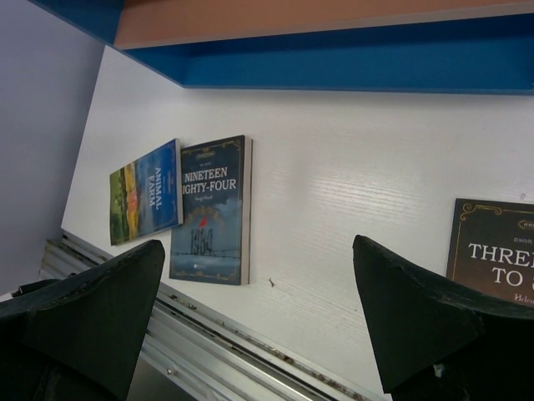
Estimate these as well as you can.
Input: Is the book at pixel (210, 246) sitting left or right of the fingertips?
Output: Left.
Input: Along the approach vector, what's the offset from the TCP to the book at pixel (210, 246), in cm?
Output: ~17.6 cm.
